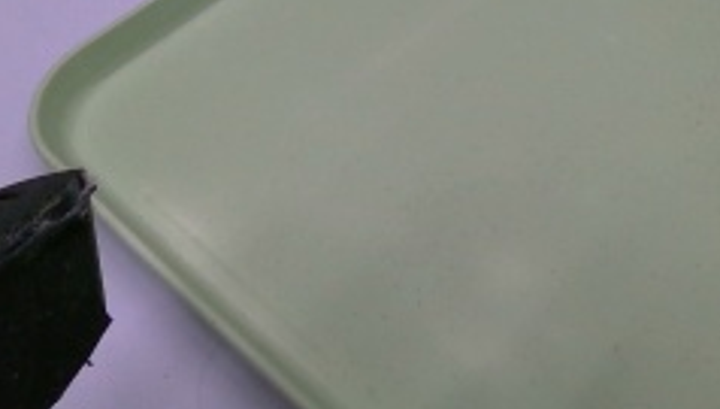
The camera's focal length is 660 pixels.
Of point (703, 156) and point (546, 404), the lower depth value goes to point (546, 404).
Along the viewing axis, point (95, 65) lies beyond point (654, 262) by 50 mm.
Between point (222, 149) and point (654, 262), the distance is 125 mm.
The depth at point (273, 49) is 222 mm.
